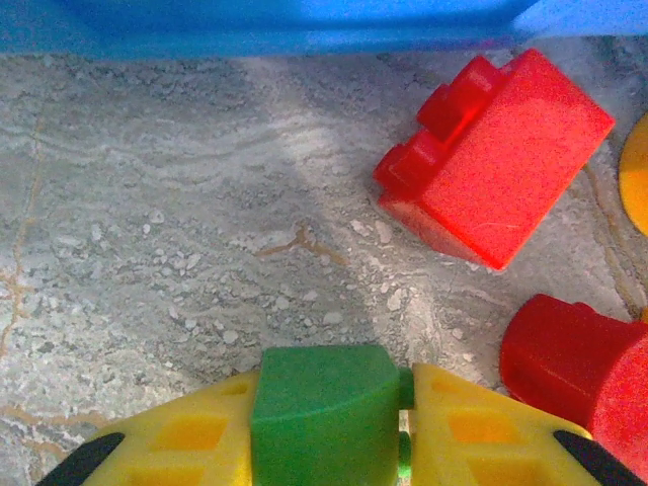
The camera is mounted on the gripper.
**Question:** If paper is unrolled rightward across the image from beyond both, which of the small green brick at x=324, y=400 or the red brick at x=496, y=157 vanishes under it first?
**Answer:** The small green brick

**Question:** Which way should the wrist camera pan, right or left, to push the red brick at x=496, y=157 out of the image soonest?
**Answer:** Left

